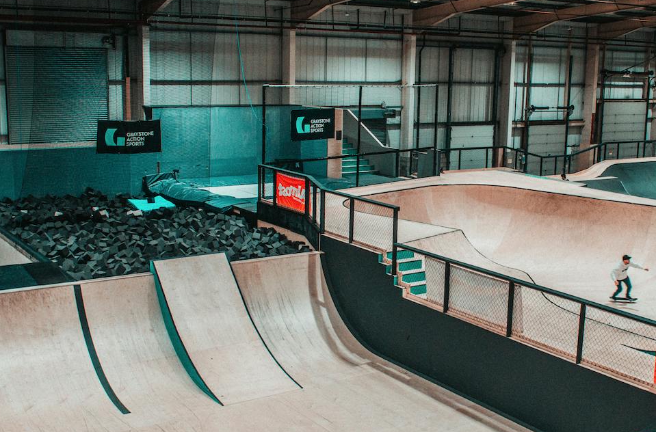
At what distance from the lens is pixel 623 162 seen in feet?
71.0

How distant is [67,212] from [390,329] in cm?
754

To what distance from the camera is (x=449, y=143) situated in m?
28.2

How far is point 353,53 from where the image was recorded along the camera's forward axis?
1014 inches

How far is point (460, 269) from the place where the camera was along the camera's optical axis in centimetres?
916

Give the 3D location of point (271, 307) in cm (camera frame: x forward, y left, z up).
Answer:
(1097, 79, -133)

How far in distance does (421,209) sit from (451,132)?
13.8 m

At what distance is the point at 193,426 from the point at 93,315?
2.37 metres

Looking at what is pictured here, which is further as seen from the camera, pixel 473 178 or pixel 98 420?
pixel 473 178

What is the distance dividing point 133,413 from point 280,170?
223 inches

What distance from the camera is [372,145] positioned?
2332 cm

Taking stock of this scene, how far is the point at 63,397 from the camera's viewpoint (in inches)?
346

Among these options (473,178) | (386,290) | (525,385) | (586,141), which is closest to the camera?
(525,385)

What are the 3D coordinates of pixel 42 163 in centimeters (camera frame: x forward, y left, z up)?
(1800, 649, 120)

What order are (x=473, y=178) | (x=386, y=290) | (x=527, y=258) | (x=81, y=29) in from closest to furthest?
(x=386, y=290) < (x=527, y=258) < (x=473, y=178) < (x=81, y=29)

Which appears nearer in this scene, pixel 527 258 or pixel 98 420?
pixel 98 420

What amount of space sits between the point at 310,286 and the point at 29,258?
409 centimetres

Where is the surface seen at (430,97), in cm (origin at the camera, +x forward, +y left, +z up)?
(2776, -383, 439)

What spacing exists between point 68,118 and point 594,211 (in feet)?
42.4

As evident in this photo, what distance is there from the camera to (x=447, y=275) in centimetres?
921

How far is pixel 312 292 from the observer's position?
11.5 metres

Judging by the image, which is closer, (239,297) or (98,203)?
(239,297)

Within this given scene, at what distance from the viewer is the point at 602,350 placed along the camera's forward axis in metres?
7.56
